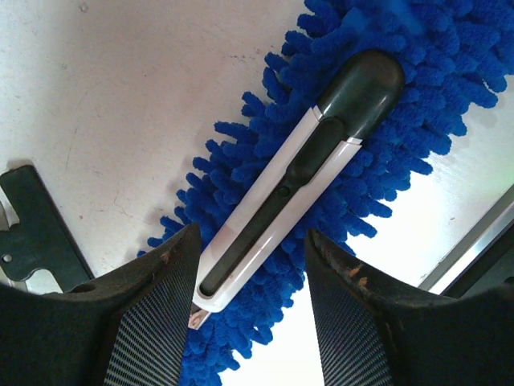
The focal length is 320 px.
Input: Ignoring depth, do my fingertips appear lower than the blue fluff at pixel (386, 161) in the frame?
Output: Yes.
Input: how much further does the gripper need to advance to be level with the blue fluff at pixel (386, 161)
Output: Approx. 1.9cm.
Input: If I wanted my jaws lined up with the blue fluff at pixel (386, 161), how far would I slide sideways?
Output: From here, 5.8cm right.
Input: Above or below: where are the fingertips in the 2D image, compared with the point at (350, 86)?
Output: In the 2D image, the fingertips are below the point at (350, 86).
